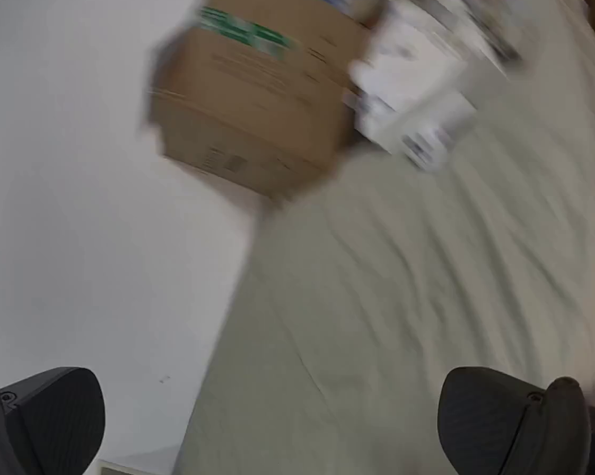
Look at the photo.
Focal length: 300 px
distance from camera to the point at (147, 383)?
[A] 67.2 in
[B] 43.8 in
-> [B]
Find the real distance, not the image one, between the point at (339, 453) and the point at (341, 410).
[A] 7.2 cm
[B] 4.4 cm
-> [A]
